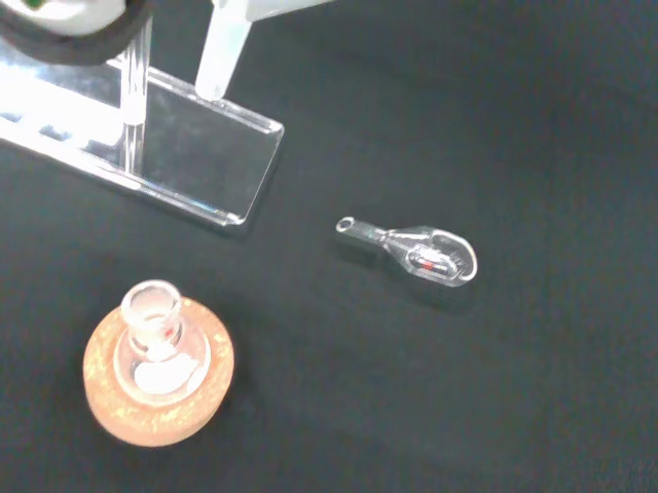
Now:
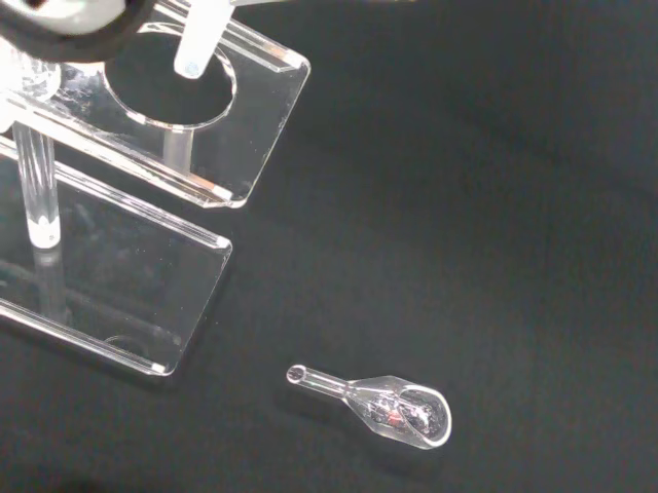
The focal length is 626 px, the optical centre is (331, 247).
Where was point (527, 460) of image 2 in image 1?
[544, 301]
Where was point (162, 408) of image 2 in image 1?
[237, 248]
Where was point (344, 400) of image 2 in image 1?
[385, 246]
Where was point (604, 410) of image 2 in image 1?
[609, 265]
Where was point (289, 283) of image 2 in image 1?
[332, 160]
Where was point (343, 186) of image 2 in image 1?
[373, 86]
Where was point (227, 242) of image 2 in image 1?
[279, 127]
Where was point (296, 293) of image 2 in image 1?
[339, 168]
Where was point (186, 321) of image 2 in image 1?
[250, 186]
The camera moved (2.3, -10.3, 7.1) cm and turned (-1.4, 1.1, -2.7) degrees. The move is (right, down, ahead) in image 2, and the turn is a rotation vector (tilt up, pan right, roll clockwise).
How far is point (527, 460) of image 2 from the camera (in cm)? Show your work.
Match in image 1: (544, 301)
Lens distortion: small
With the camera's turn undone = (544, 301) rotated by (1.4, -1.1, 2.7) degrees = (528, 295)
Parallax in y = 295 - 460 = -165 px
Pixels from centre = 295 - 247 = 48 px
Depth = (focal length × move down - pixels from centre × move ahead) / parallax = (626 × (-10.3) - 48 × 7.1) / (-165) = (-6447.8 - 340.8) / (-165) = -6788.6 / (-165) = 41.1 cm
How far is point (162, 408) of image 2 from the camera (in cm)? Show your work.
Match in image 1: (237, 248)
Lens distortion: small
With the camera's turn undone = (237, 248) rotated by (1.4, -1.1, 2.7) degrees = (225, 228)
Parallax in y = 228 - 408 = -180 px
Pixels from centre = 228 - 247 = -19 px
Depth = (focal length × move down - pixels from centre × move ahead) / parallax = (626 × (-10.3) - (-19) × 7.1) / (-180) = (-6447.8 - (-134.9)) / (-180) = -6312.9 / (-180) = 35.1 cm
